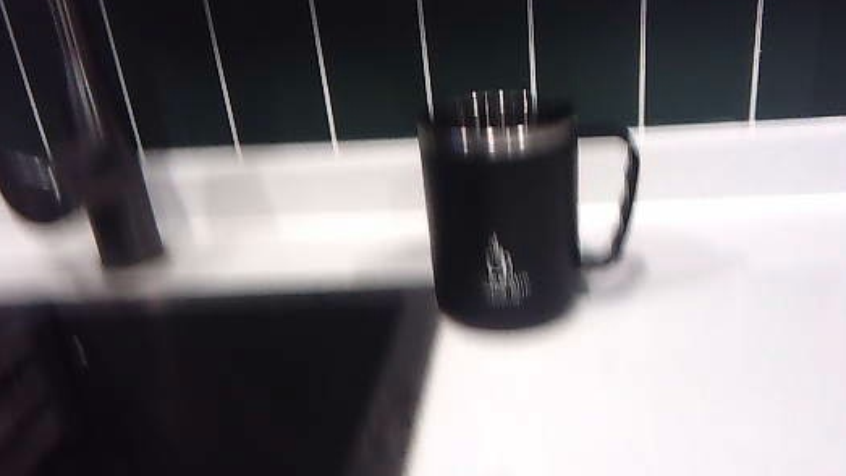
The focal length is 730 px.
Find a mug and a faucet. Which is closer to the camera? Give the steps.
Mug: pixel (500, 156), depth: about 36.4 cm
Faucet: pixel (93, 172), depth: about 47.2 cm
Comparison: 36.4 < 47.2
Answer: mug
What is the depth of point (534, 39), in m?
0.519
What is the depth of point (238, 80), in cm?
55.1
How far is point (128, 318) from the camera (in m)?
0.469
